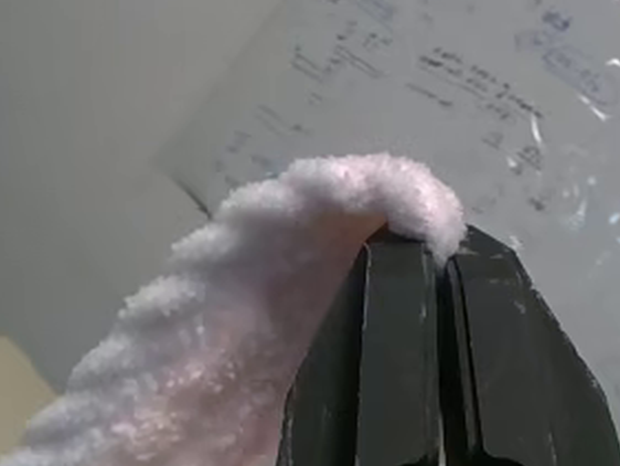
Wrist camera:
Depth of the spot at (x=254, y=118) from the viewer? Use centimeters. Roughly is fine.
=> 137 cm
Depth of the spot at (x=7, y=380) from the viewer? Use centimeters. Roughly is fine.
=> 109 cm
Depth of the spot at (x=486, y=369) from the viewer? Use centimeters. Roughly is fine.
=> 9 cm
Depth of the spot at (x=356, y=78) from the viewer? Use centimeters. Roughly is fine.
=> 132 cm
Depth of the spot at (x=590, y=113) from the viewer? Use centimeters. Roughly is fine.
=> 118 cm
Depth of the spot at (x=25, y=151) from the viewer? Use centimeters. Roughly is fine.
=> 158 cm
